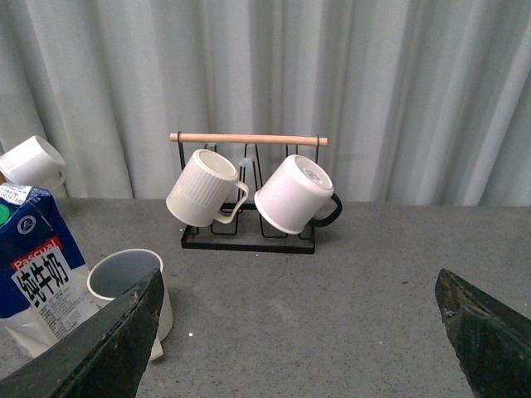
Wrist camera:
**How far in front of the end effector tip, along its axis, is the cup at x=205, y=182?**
Around 0.349 m to go.

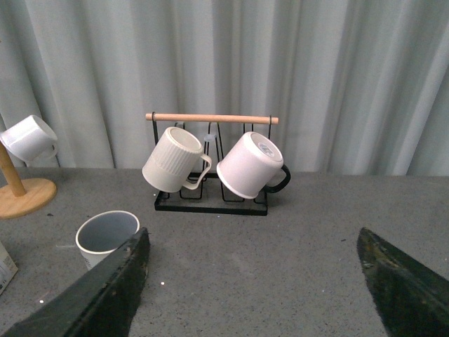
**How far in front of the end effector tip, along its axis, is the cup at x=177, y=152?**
Around 0.351 m to go.

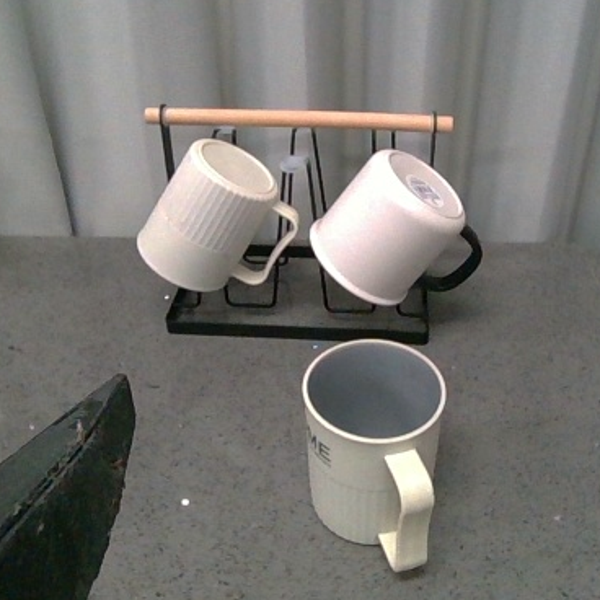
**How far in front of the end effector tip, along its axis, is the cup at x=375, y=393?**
Around 0.247 m to go.

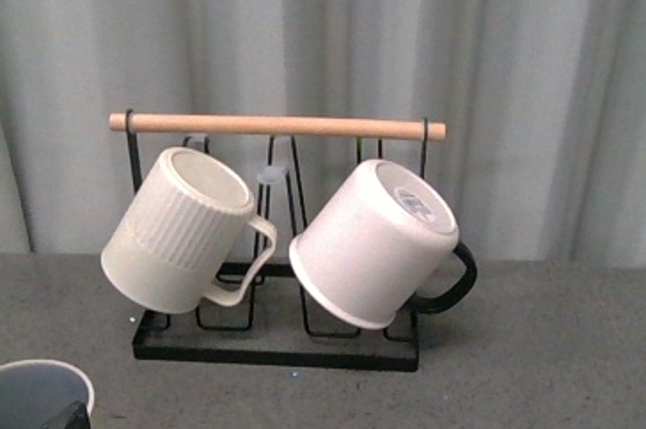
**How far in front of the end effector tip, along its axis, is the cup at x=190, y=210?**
Around 0.350 m to go.

